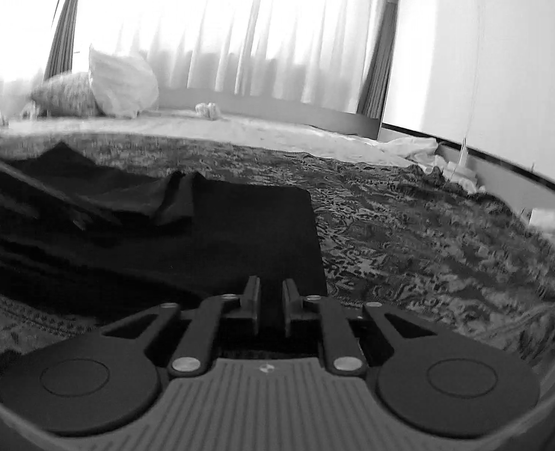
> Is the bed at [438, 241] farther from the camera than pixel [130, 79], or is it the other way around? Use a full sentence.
In this photo, of the bed at [438, 241] and pixel [130, 79], the more distant one is pixel [130, 79].
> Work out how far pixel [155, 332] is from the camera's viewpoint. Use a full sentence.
Pixel [155, 332] appears at a camera distance of 6.7 cm.
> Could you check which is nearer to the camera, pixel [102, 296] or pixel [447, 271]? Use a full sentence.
Of pixel [102, 296] and pixel [447, 271], nearest the camera position is pixel [102, 296].
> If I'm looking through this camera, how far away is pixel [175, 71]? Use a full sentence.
The range from the camera to pixel [175, 71] is 150.4 cm.
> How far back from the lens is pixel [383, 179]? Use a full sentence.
Looking through the camera, pixel [383, 179] is about 58.2 cm away.
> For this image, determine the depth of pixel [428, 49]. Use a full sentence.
Along the camera's viewing axis, pixel [428, 49] is 109.8 cm out.
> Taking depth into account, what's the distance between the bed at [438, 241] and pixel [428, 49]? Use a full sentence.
From the bed at [438, 241] to pixel [428, 49] it is 138.3 cm.
